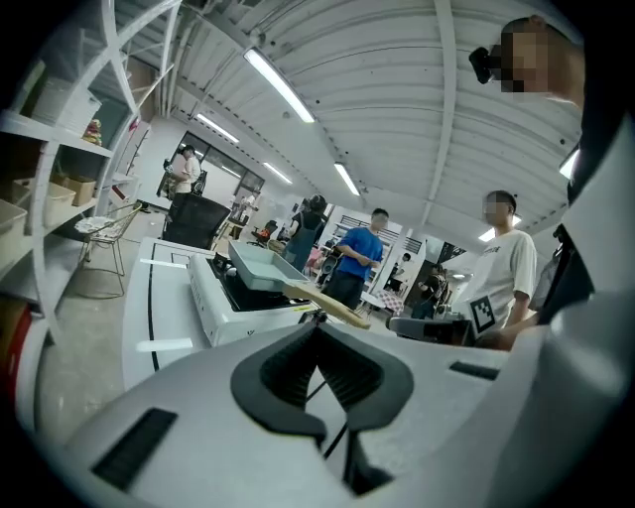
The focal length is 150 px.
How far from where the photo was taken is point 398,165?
225.5 cm

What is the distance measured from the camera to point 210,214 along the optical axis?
126.8 centimetres

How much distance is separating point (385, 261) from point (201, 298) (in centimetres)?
407.0

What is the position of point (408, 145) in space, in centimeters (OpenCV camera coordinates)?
(133.9, -158.3, 172.4)

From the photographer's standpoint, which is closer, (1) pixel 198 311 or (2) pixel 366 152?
(1) pixel 198 311

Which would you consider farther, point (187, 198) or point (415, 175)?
point (415, 175)

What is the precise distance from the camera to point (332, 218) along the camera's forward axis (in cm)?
479.3

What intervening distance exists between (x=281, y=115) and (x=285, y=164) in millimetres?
1907

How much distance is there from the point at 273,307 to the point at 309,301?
0.386ft

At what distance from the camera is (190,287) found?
31.2 centimetres

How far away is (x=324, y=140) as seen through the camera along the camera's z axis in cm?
234.6

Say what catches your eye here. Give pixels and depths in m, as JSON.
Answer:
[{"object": "pan", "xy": [260, 267], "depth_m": 0.423}]

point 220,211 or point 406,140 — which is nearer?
point 220,211

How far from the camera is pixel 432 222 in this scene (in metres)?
3.37

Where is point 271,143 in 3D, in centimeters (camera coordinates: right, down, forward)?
(-117.8, -282.9, 327.8)

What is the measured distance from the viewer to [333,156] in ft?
8.84

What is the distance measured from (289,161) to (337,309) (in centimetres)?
477.6

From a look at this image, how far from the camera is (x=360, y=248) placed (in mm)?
1554
